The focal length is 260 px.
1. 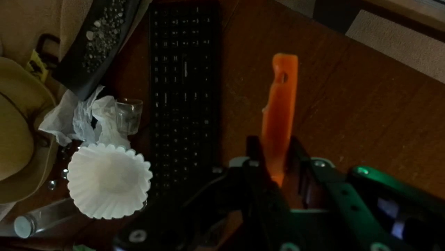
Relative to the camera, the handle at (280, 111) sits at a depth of 15 cm.
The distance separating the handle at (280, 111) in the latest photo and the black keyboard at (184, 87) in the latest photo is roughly 34 cm.
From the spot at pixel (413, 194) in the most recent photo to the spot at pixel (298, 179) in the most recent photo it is 5 cm.
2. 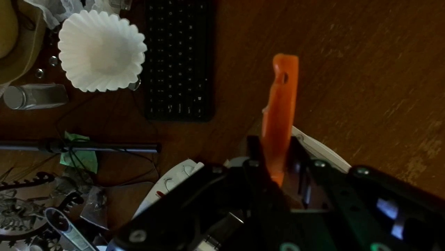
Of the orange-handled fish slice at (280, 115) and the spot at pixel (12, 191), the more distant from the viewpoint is the spot at pixel (12, 191).
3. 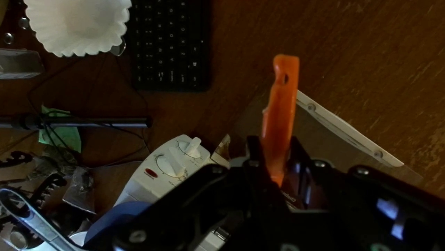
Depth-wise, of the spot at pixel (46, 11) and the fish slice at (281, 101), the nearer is the fish slice at (281, 101).
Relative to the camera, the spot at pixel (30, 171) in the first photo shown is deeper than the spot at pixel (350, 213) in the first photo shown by 49 cm.
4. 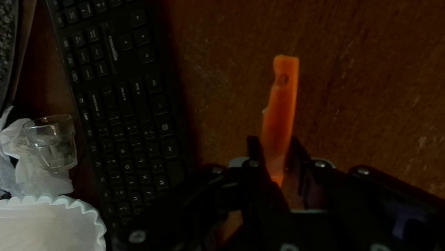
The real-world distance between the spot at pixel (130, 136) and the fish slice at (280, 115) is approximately 19 cm.
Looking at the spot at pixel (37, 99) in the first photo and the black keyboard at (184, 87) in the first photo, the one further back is the spot at pixel (37, 99) in the first photo.
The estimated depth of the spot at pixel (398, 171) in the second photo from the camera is 45 cm.
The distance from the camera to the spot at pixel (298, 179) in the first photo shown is 14 cm.
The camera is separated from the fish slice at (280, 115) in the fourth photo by 15 cm.
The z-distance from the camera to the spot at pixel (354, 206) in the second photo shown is 9 cm.
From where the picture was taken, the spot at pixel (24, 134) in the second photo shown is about 61 cm away.
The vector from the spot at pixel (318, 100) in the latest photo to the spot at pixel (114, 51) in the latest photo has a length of 22 cm.
